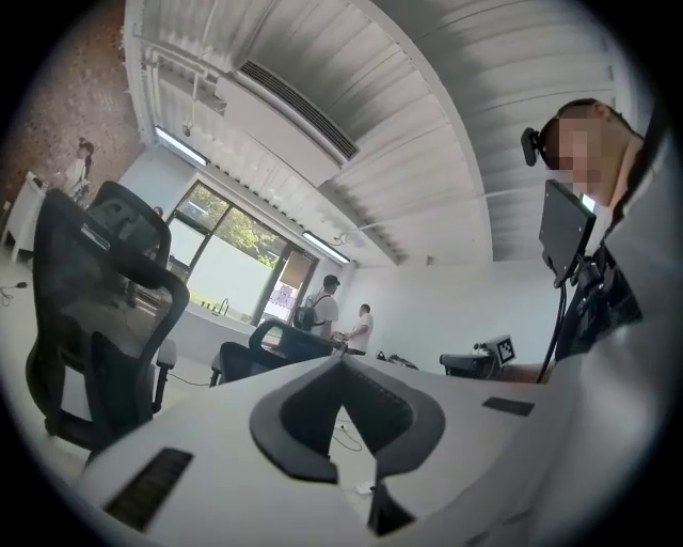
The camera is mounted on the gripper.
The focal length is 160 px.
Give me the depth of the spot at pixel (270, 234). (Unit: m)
It's 4.506 m away.
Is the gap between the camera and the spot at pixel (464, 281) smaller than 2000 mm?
no
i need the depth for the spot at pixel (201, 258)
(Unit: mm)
The depth is 3225 mm.
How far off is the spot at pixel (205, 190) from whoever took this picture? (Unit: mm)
About 3204 mm.
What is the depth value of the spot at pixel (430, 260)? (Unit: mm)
I'd estimate 3855 mm.
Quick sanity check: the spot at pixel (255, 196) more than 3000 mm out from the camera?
yes
